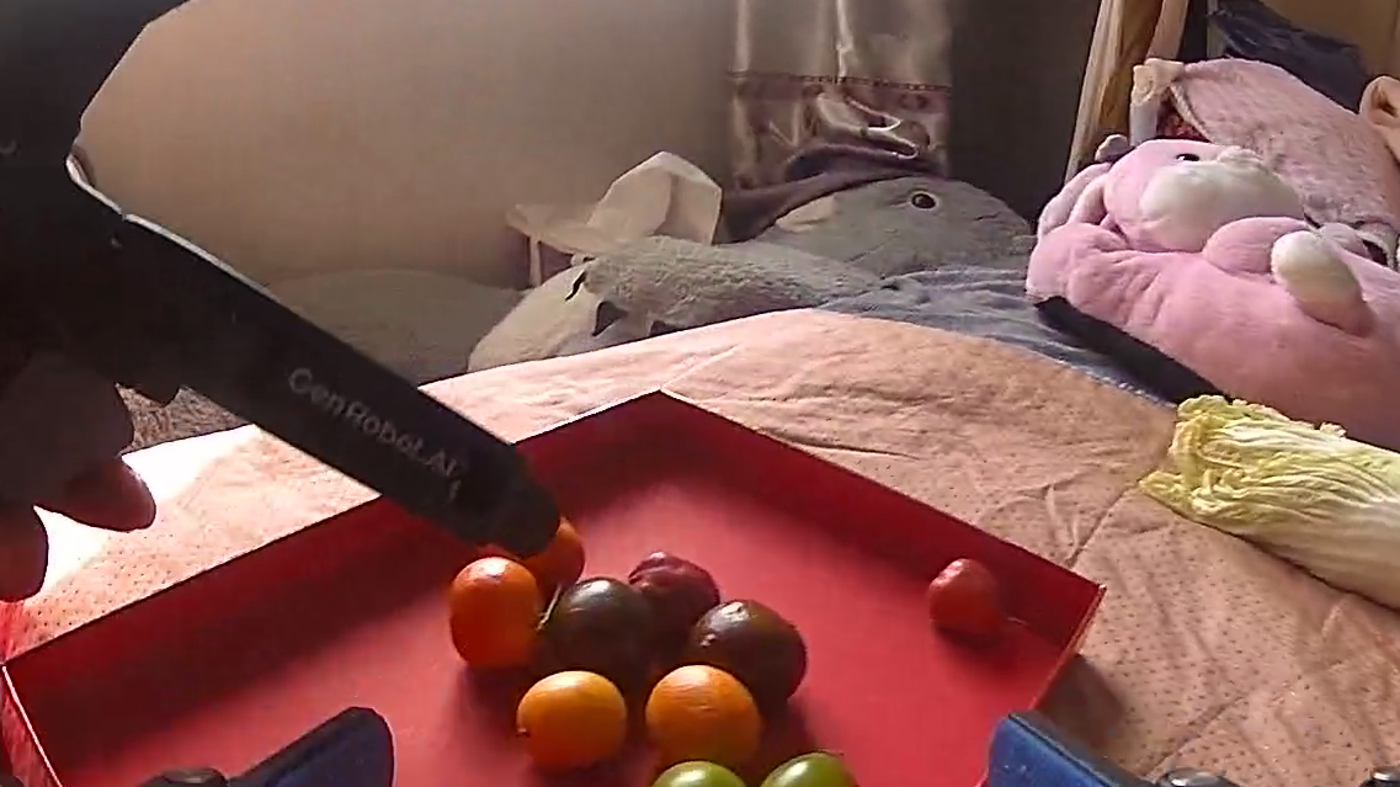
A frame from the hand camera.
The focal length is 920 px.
How far off is the napa cabbage near (1323, 503) from whoever took this picture (mm)? Number only. Answer: 397
The small red fruit near (968, 599) — how wide is it in reality (mm)? Number only. Answer: 30
Of the small red fruit near (968, 599) and the red tray near (227, 632), which sits deeper in the scene? Answer: small red fruit
